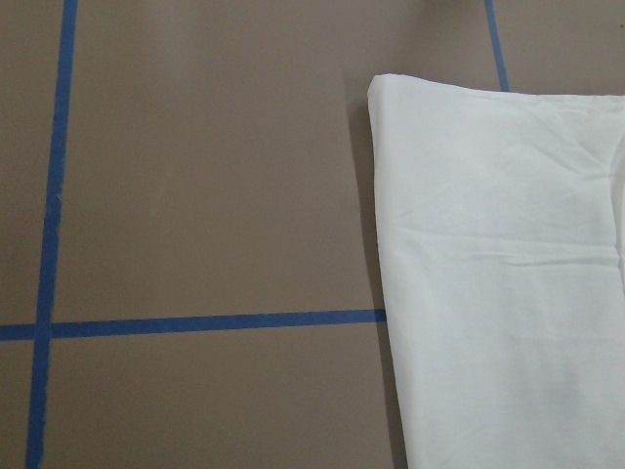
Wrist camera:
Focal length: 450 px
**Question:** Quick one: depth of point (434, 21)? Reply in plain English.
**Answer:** Somewhere near 45.1 centimetres.

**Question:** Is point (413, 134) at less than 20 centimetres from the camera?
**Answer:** No.

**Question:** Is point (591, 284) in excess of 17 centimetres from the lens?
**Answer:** Yes.

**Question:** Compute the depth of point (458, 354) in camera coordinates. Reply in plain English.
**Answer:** Around 35.7 centimetres.

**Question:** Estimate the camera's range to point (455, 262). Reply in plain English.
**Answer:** Estimated at 38.4 centimetres.

